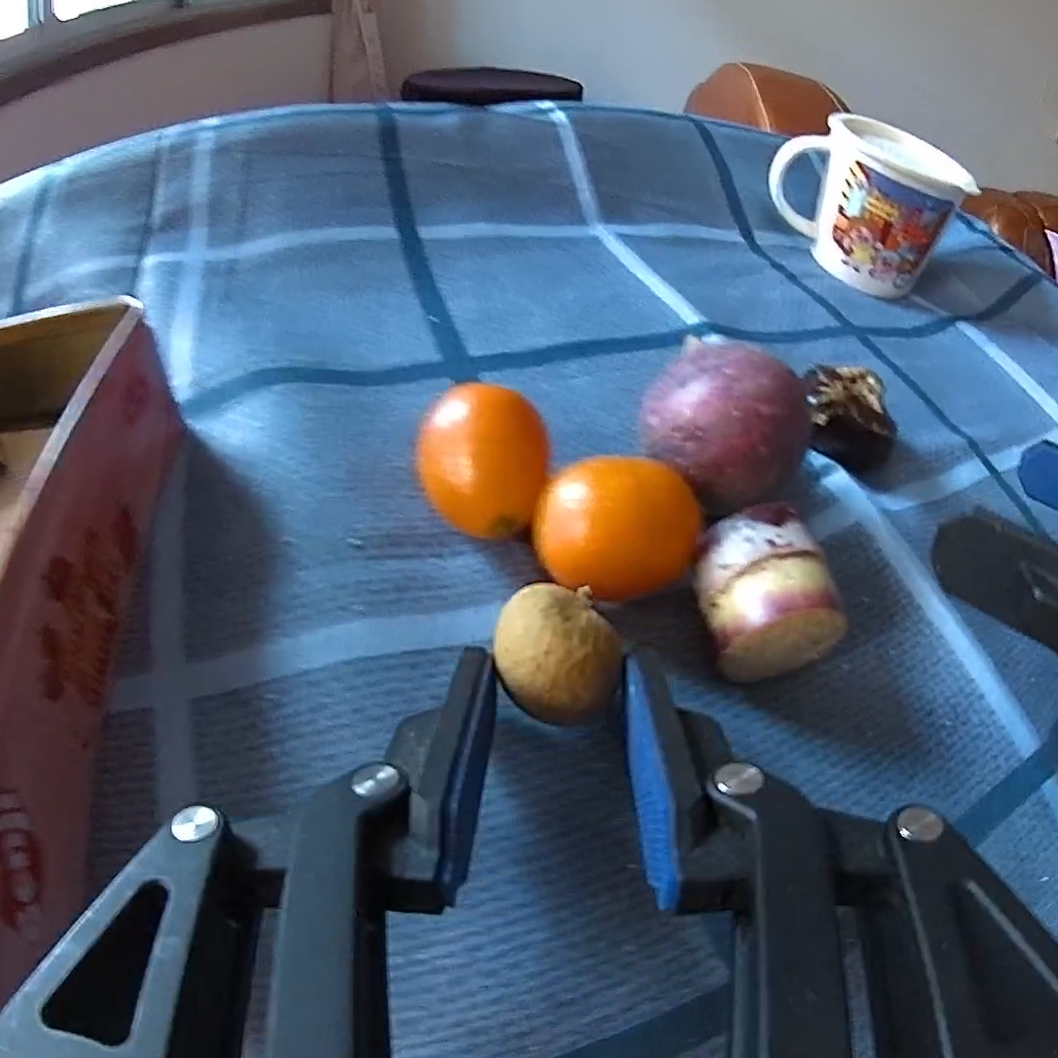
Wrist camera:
Looking at the small brown fruit at (555, 649) and the orange at (615, 529), which would measure shorter in length if you took a ruler to it? Answer: The small brown fruit
Determine if the mug sits right or left of the small brown fruit at (555, 649) in the picture. Answer: Right
Judging by the photo, is the orange at (615, 529) more to the left or more to the right than the mug? Answer: Left
With respect to the image's vertical axis, is the small brown fruit at (555, 649) displaced down or up from the mug? Answer: Down
If the small brown fruit at (555, 649) were pushed to the mug, would it move closer to the viewer or farther from the viewer? Answer: Farther
Seen from the camera, does the mug appear farther or closer than the orange at (615, 529)? Answer: Farther
From the mug, is the orange at (615, 529) down or up in the frame? Answer: Down
